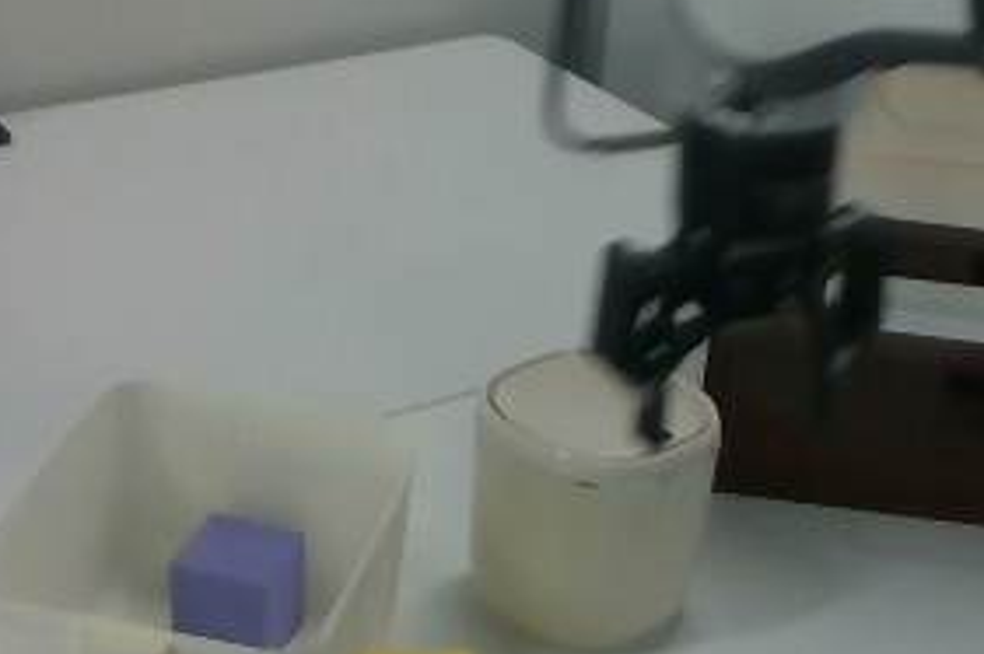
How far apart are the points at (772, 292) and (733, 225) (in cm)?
5.8
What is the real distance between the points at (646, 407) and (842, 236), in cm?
12.3
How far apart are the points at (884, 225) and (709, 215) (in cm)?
10.0
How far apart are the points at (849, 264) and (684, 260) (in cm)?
10.4
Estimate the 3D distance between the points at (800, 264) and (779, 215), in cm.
4.6
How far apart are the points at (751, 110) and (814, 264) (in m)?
0.110
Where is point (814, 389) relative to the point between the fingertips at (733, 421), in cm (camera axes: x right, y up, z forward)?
4.1, 1.6, 0.9
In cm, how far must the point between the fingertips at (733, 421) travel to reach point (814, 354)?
5.2
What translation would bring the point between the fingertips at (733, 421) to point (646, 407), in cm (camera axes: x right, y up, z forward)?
-4.5, 0.4, -3.8
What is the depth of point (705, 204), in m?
0.954
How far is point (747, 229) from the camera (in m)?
0.949
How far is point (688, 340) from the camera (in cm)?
98.7
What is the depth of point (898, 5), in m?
0.737
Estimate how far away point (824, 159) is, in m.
0.940
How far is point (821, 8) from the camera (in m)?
0.753
